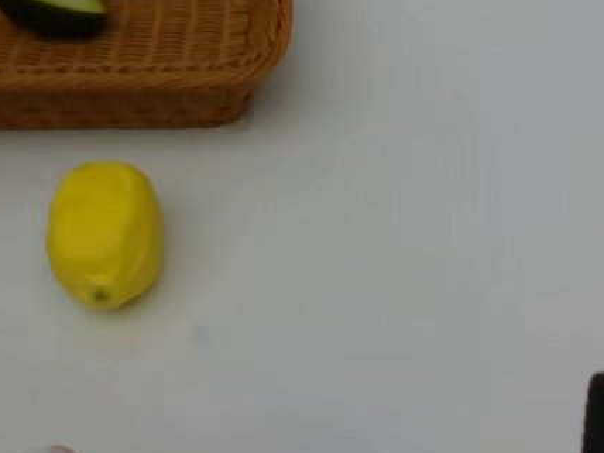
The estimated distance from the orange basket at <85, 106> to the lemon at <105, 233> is 12.4 cm.
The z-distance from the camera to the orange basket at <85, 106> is 50.9 cm.
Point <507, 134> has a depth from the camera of 52.2 cm.
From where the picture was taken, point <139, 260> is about 42.5 cm away.
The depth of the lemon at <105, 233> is 41.7 cm.
